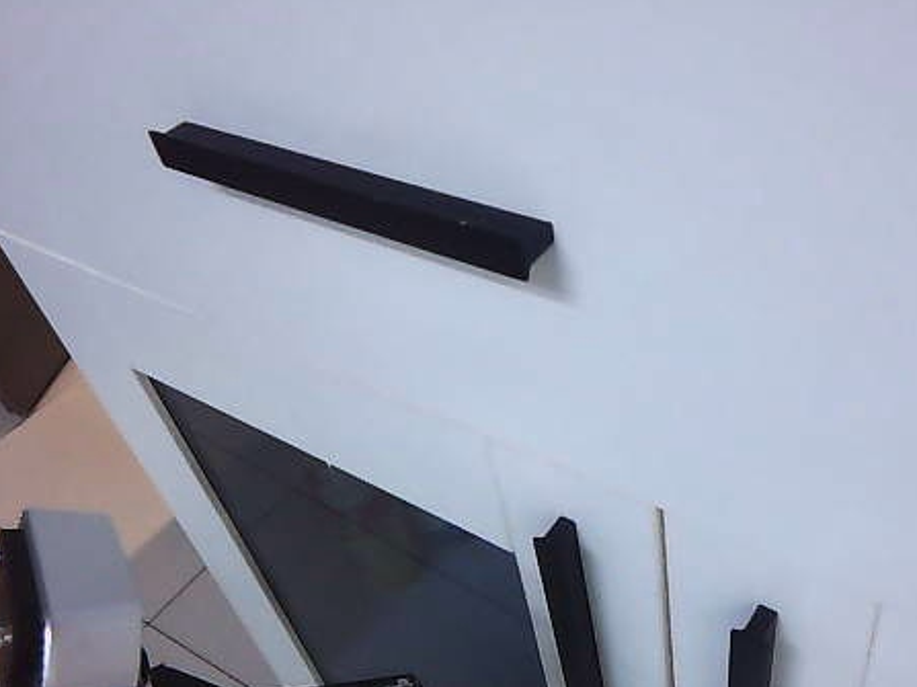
Q: Planning a pinch grasp on the drawer handle at 489,238: how wide is it? [centimeters]
A: 1.5 centimeters
Q: how far away is the drawer handle at 489,238 from the camera in this shot
[centimeters]
A: 23.8 centimeters
